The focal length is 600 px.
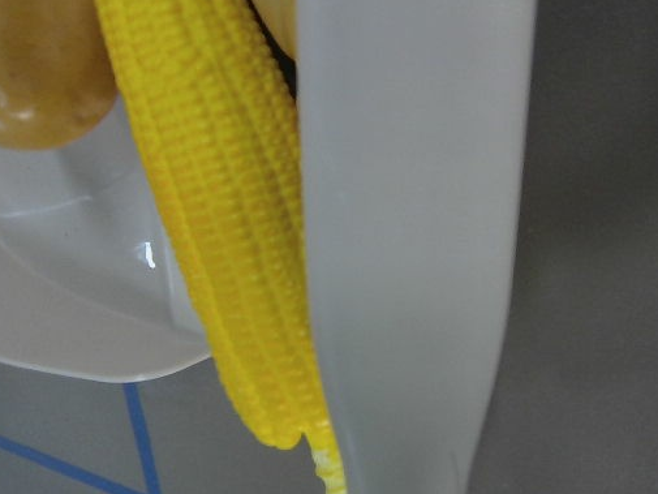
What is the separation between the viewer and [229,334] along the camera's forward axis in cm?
16.0

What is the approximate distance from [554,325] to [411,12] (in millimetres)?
114

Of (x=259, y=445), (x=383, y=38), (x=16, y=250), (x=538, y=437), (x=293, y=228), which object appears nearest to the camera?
(x=383, y=38)

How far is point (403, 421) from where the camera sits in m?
0.11

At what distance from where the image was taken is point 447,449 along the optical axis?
0.11m

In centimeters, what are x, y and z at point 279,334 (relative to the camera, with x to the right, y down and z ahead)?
(-1.3, 2.3, 15.6)

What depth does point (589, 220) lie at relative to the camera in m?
0.16

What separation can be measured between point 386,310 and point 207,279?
69mm

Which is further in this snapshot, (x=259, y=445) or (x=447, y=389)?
(x=259, y=445)

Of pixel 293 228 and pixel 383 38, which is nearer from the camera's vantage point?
pixel 383 38

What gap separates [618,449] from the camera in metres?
0.18

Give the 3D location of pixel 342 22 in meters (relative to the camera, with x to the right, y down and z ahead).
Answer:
(0.002, -0.036, 0.097)

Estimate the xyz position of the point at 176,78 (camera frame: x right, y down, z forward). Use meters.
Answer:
(-0.038, -0.042, 0.151)

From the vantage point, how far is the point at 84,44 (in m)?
0.17

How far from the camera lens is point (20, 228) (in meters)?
0.28

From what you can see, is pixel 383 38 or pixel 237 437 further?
pixel 237 437

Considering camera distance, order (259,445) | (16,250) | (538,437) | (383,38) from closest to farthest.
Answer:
1. (383,38)
2. (538,437)
3. (259,445)
4. (16,250)

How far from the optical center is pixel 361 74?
97 mm

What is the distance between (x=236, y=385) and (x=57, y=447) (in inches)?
9.22

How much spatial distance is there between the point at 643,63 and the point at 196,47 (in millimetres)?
107

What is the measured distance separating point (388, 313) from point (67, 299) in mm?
212

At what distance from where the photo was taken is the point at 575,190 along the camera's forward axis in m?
0.16
